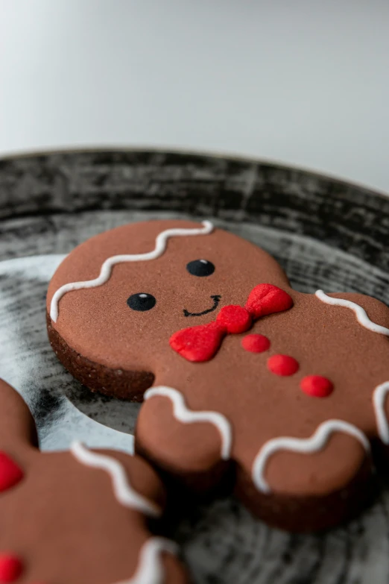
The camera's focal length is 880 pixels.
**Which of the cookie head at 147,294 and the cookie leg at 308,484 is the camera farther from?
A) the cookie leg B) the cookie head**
B

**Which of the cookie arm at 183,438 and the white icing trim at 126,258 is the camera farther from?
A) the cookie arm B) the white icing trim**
B

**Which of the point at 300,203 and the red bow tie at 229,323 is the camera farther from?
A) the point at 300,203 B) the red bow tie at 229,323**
A

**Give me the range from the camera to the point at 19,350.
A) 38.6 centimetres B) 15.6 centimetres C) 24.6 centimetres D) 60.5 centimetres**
B

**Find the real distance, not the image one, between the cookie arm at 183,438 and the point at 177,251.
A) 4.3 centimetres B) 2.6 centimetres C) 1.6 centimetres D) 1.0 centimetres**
A

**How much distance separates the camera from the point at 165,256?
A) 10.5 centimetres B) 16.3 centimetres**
B

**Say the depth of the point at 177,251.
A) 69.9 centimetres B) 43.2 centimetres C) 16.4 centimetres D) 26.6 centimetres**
C

